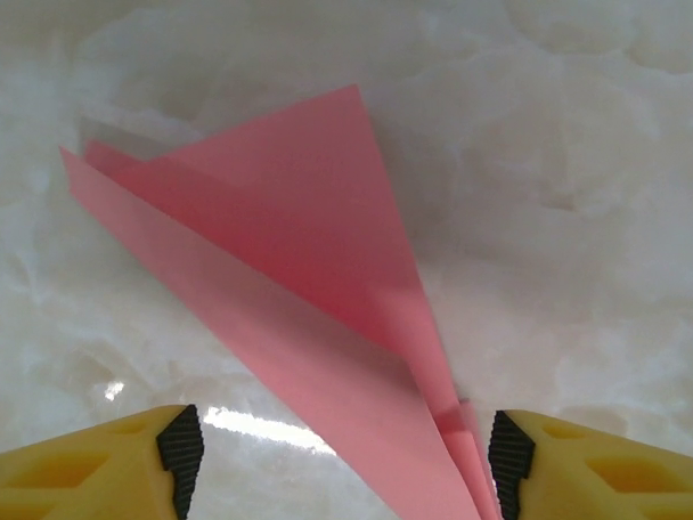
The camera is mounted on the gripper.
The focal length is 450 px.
est. distance the surface at column 205, row 169 to the paper plane located at column 294, row 251 (m): 0.033
est. distance the surface at column 480, row 502 to the surface at column 266, row 23 (m): 0.157
est. distance the surface at column 665, row 226 to the surface at column 445, row 21 (m): 0.088
est. distance the surface at column 575, row 262 to the surface at column 461, row 59 (m): 0.067
the paper plane located at column 294, row 251 camera distance (m): 0.126
the surface at column 266, row 23 camera depth (m): 0.117
the surface at column 575, row 262 camera range (m): 0.134
sensor-to-surface at column 665, row 226 distance (m): 0.133
